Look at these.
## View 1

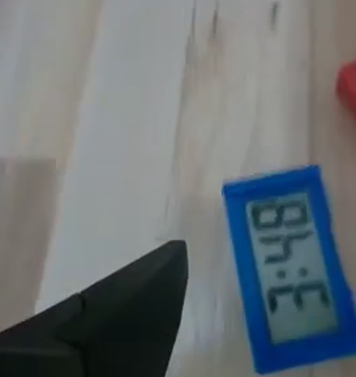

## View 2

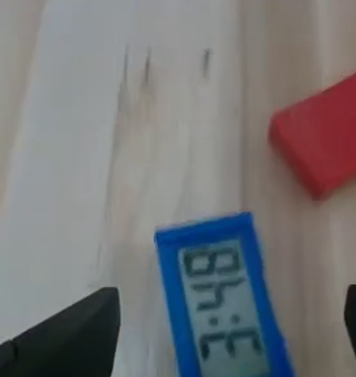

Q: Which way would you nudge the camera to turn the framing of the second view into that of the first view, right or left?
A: left
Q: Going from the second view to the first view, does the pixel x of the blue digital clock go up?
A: yes
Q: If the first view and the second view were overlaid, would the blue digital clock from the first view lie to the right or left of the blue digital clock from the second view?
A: right
